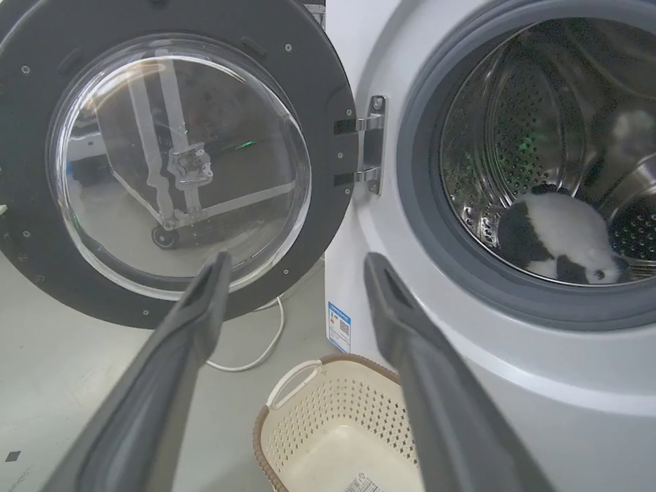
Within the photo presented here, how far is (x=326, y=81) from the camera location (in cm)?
40.7

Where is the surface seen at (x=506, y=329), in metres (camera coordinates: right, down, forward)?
(0.218, 0.103, 0.434)

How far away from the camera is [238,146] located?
1.179 ft

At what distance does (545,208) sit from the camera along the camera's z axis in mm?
560

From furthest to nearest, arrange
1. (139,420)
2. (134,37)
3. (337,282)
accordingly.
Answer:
1. (337,282)
2. (134,37)
3. (139,420)

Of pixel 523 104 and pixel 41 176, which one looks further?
pixel 523 104

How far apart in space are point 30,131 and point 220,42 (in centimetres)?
21.4

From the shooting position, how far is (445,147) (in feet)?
1.589

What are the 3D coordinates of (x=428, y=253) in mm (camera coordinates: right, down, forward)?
(142, 11, 495)

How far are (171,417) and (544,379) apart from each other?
0.463 meters

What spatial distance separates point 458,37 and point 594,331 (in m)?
0.335

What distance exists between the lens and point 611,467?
0.366 meters

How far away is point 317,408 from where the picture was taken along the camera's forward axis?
0.585 m

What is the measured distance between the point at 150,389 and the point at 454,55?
0.424 meters

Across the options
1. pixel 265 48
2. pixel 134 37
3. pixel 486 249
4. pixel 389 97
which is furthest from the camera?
pixel 486 249

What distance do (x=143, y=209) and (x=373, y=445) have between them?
1.752ft

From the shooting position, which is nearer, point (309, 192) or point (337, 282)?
point (309, 192)

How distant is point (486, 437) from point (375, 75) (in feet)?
1.565

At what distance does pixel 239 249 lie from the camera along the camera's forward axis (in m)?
0.402

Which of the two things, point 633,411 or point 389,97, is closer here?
point 633,411

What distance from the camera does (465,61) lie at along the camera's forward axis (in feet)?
1.233

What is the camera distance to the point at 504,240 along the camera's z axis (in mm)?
598

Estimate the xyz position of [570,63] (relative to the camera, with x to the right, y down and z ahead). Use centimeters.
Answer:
(41.1, -31.1, 59.6)
